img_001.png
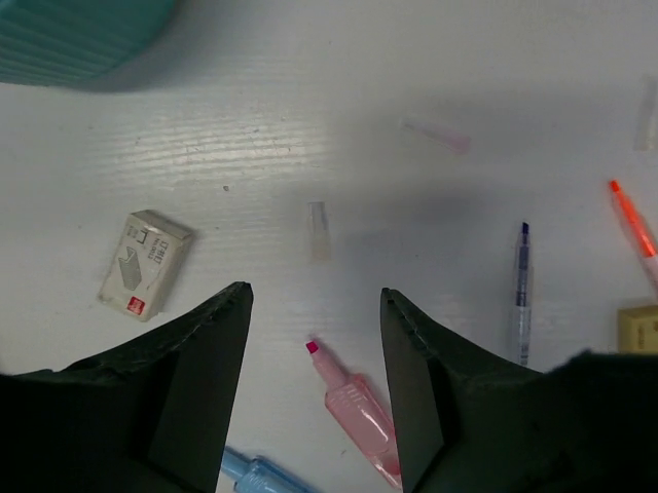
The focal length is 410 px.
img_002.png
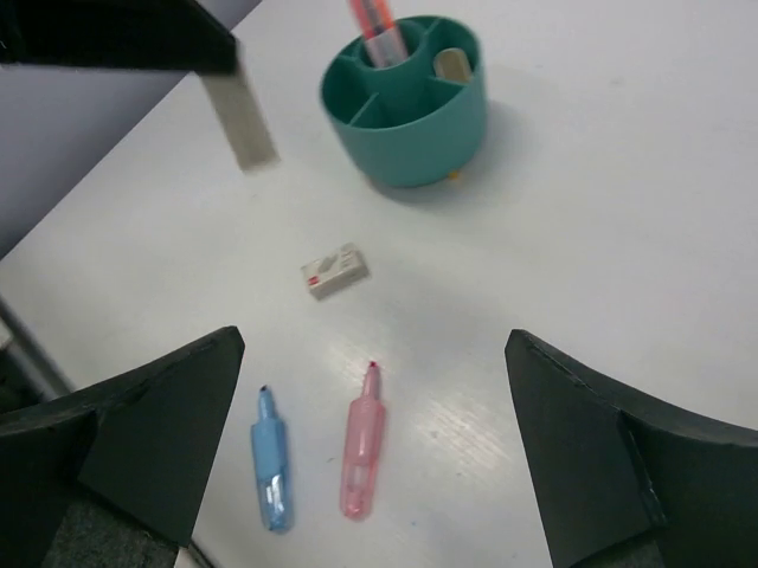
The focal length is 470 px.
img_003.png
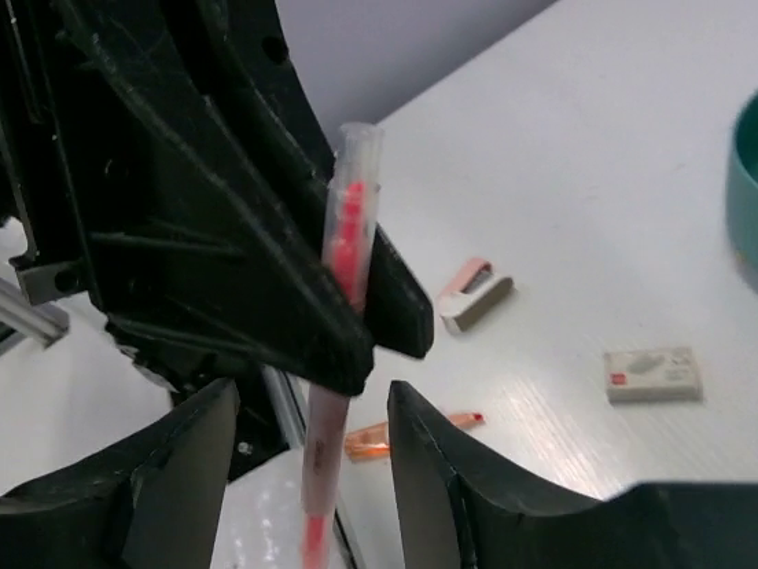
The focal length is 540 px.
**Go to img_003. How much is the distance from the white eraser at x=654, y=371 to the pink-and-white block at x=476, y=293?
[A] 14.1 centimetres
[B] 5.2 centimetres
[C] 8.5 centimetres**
A

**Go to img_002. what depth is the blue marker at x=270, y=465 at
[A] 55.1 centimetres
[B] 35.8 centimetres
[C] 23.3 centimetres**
B

